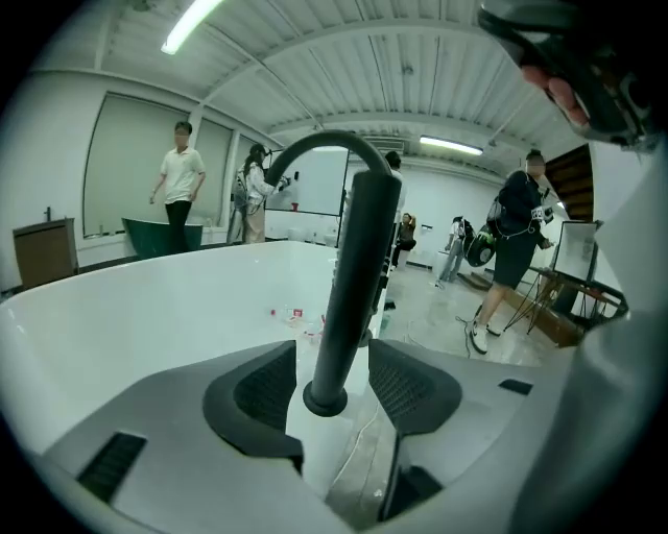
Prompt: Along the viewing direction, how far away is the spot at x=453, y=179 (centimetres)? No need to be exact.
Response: 373 centimetres

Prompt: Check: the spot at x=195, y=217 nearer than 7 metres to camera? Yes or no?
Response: yes

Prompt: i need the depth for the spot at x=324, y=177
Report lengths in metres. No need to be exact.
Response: 2.18 metres

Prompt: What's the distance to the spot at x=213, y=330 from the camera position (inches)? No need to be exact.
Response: 25 inches

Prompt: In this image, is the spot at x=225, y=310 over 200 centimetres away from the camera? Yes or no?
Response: no

